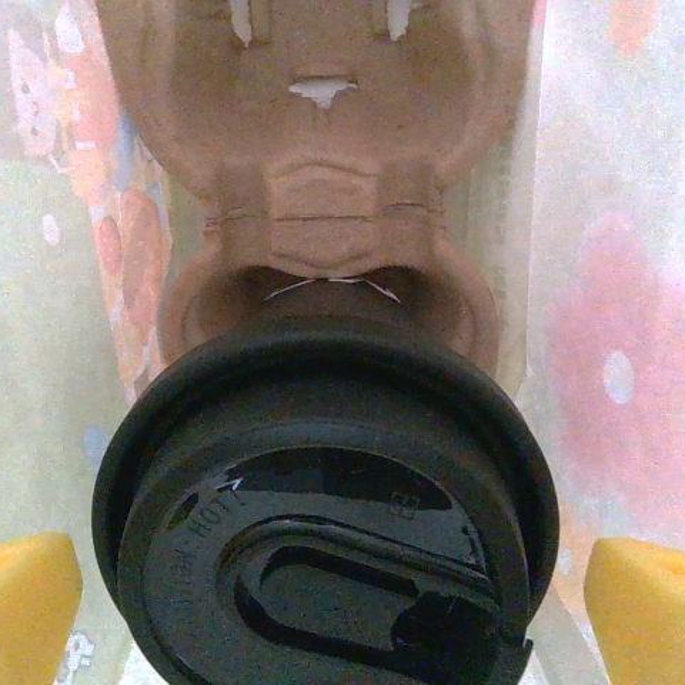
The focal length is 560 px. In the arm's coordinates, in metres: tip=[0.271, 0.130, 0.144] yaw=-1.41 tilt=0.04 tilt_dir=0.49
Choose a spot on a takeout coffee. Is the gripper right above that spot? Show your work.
Takeout coffee: at (321, 527)
Going straight down, the gripper lands at: (333, 561)
Offset right in the picture ≈ -0.002 m
Offset up in the picture ≈ 0.006 m
Picture right, in the arm's axes = (cos(yaw), sin(yaw)) = (cos(-1.41), sin(-1.41)) = (0.160, -0.987)
Picture up, in the arm's axes = (-sin(yaw), cos(yaw)) = (0.987, 0.160)
Move = offset right × picture right + offset up × picture up = -0.002 × (0.160, -0.987) + 0.006 × (0.987, 0.160) = (0.006, 0.003) m
New position = tip + move = (0.271, 0.130) + (0.006, 0.003) = (0.277, 0.133) m
Length of the move = √(0.006² + 0.003²) = 0.007 m
Lined up (within 0.02 m)? 0.007 < 0.02, so yes
